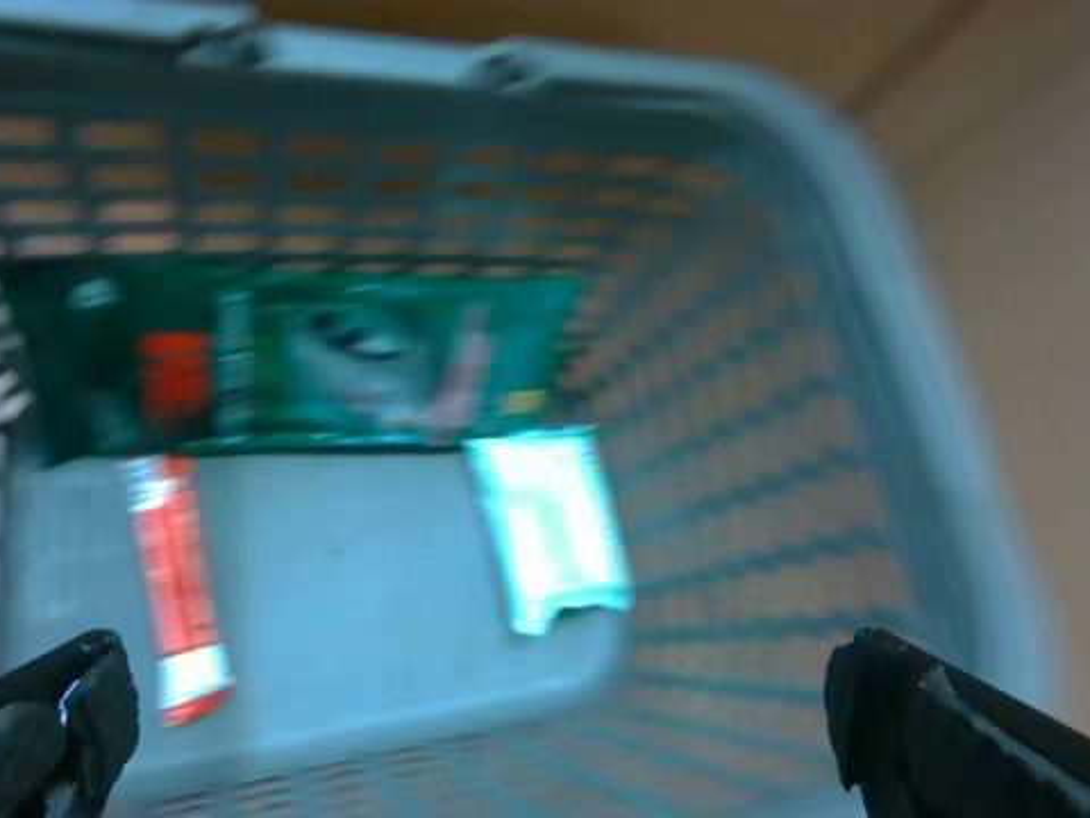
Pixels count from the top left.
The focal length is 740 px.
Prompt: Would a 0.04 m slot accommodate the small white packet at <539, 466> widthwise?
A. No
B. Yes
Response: A

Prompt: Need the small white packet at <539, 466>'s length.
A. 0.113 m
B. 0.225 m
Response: A

